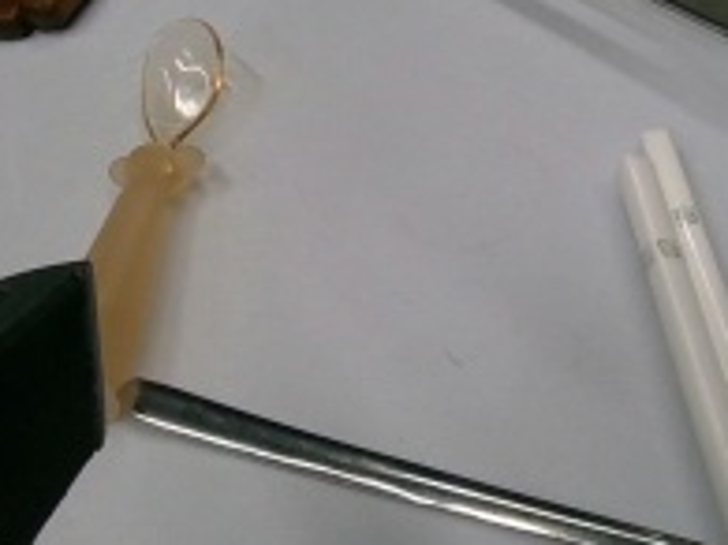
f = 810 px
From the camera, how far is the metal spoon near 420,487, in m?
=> 0.155
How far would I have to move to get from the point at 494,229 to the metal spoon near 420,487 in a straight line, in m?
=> 0.067
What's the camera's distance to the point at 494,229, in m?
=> 0.193
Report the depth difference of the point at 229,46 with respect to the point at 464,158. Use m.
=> 0.056
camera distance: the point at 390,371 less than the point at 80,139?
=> yes
